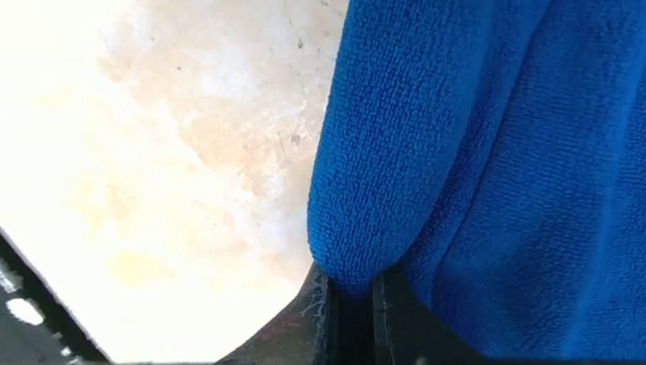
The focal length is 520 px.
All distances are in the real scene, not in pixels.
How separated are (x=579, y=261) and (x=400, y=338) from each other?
74 millimetres

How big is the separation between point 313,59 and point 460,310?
8.4cm

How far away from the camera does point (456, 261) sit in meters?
0.14

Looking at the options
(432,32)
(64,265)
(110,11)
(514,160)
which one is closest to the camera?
(432,32)

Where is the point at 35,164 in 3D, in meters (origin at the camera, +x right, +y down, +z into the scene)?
(-0.092, -0.006, 0.176)

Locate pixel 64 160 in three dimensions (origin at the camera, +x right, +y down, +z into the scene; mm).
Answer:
(-82, -7, 174)

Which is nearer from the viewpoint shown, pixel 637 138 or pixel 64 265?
pixel 637 138

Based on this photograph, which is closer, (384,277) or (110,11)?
(384,277)

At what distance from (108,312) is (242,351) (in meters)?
0.12

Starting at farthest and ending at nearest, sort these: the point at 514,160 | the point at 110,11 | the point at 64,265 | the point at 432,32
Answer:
1. the point at 64,265
2. the point at 110,11
3. the point at 514,160
4. the point at 432,32

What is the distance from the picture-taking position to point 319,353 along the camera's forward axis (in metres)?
0.08

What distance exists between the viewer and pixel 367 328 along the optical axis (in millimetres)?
117

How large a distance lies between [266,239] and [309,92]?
0.05 m

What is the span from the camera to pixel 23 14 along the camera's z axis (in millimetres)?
167

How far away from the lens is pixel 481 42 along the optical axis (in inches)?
4.59

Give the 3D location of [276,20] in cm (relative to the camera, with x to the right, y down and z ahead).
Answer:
(-1.3, -4.7, 15.4)

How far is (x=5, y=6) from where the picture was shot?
0.17m

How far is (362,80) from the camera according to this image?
0.376ft

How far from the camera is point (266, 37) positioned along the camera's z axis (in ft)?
0.51

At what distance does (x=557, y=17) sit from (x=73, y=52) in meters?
0.14

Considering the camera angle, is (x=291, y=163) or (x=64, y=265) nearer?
(x=291, y=163)

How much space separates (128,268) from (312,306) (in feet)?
0.32

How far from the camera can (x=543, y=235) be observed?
0.439 ft
